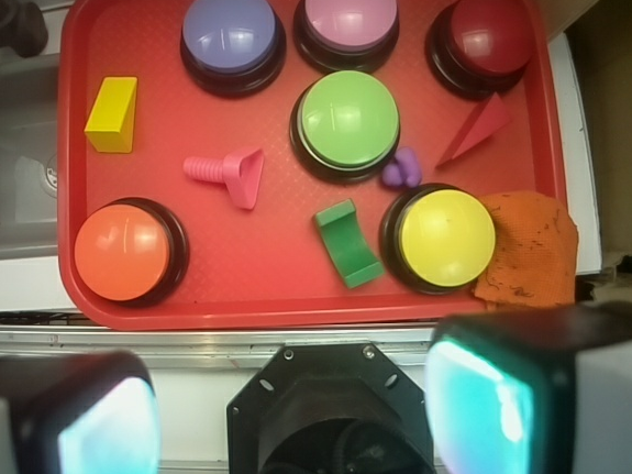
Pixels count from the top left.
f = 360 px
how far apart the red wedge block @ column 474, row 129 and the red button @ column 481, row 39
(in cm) roughly 7.5 cm
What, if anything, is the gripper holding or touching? The gripper is not holding or touching anything.
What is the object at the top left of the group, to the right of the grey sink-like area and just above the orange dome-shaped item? A yellow block
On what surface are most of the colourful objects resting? Most of the objects are resting on a red tray.
